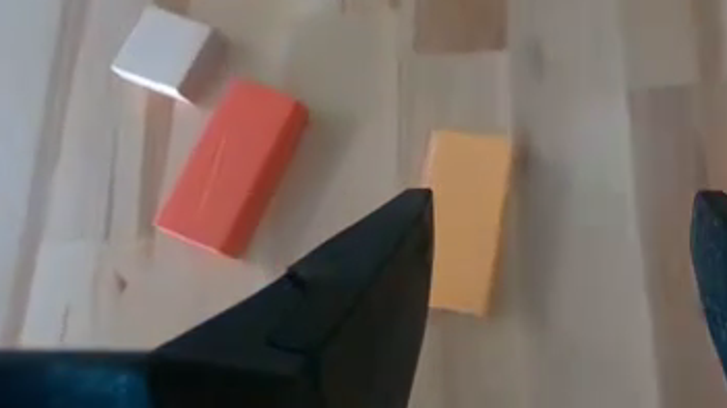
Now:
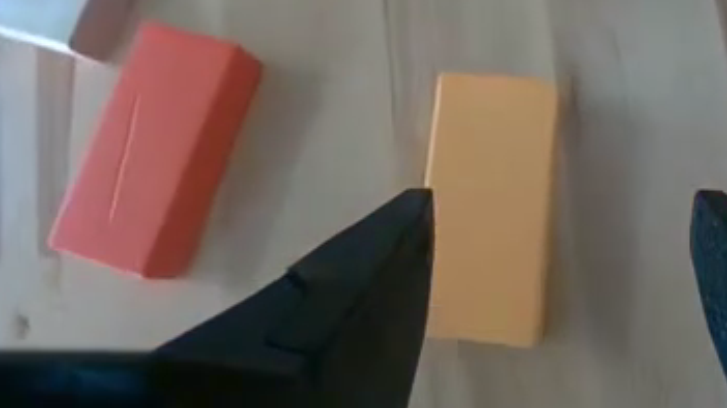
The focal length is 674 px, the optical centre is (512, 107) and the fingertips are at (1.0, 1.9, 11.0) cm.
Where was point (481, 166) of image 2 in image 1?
[458, 194]
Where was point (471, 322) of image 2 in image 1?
[443, 294]
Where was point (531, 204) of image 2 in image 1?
[489, 219]
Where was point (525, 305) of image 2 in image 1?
[479, 286]
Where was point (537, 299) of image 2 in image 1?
[487, 283]
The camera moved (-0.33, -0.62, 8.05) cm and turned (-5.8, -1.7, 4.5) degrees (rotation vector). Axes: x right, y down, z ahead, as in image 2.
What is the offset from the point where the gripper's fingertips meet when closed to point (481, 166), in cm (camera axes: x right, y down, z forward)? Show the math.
In image 1: (458, 194)
Lens distortion: small
Without the rotation = (458, 194) rotated by (5.8, 1.7, -4.5) degrees = (483, 128)
Shift in y = 128 − 166 = -38 px
Pixels from centre = 128 − 107 = 21 px
Depth = (focal length × move down − pixels from centre × move ahead) ÷ shift = (674 × (-0.62) − 21 × 8.05) ÷ (-38) = (-417.88 − 169.05) ÷ (-38) = -586.93 ÷ (-38) = 15.4 cm
Right of the camera = (x − centre x) × depth ÷ focal length = (481 − 512) × 15.4 ÷ 674 = -0.7 cm
Down from the camera = (y − centre y) × depth ÷ focal length = (166 − 107) × 15.4 ÷ 674 = 1.3 cm
From the fingertips = (right, down, depth) − fingertips = (-0.7, 1.3, 15.4) − (1.0, 1.9, 11.0) = (-1.7, -0.6, 4.4) cm
Between the fingers? no
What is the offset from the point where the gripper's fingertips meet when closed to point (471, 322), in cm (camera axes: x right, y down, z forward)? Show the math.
In image 1: (443, 294)
Lens distortion: small
Without the rotation = (443, 294) rotated by (5.8, 1.7, -4.5) degrees = (476, 226)
Shift in y = 226 − 322 = -96 px
Pixels from centre = 226 − 107 = 119 px
Depth = (focal length × move down − pixels from centre × move ahead) ÷ shift = (674 × (-0.62) − 119 × 8.05) ÷ (-96) = (-417.88 − 957.95) ÷ (-96) = -1375.83 ÷ (-96) = 14.3 cm
Right of the camera = (x − centre x) × depth ÷ focal length = (471 − 512) × 14.3 ÷ 674 = -0.9 cm
Down from the camera = (y − centre y) × depth ÷ focal length = (322 − 107) × 14.3 ÷ 674 = 4.6 cm
From the fingertips = (right, down, depth) − fingertips = (-0.9, 4.6, 14.3) − (1.0, 1.9, 11.0) = (-1.9, 2.7, 3.3) cm
Between the fingers? no
